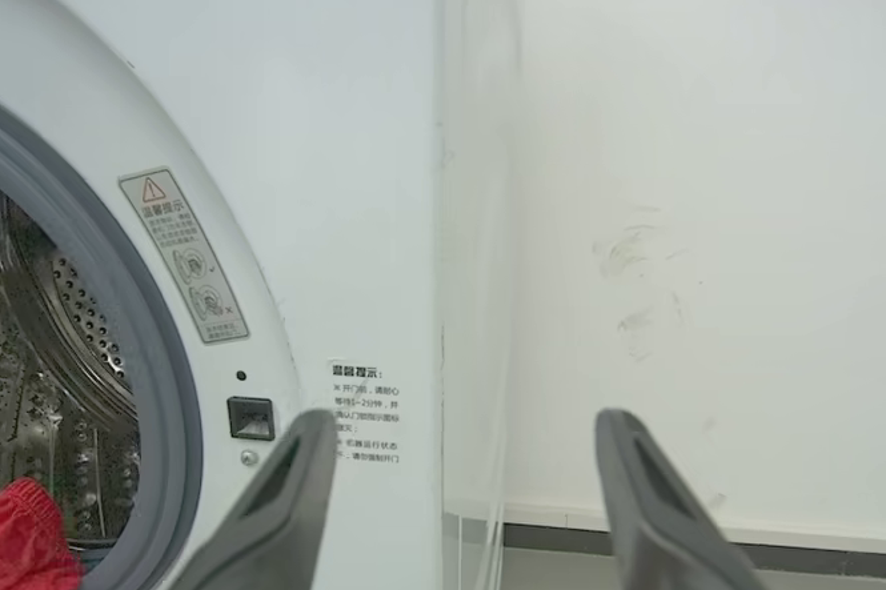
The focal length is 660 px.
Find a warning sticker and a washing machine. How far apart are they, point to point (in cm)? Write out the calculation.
Warning sticker: pixel (149, 188), depth: about 29.0 cm
Washing machine: pixel (61, 177), depth: about 29.4 cm
Difference in the image plane: about 4.3 cm
Depth difference = 29.4 - 29.0 = 0.4 cm
Straight-line distance = sqrt(difference in the image plane^2 + depth difference^2) = sqrt(4.3^2 + 0.4^2) = 4.3 cm
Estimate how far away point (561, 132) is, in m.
0.816
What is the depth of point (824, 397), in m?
0.871
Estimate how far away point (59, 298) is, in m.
0.768
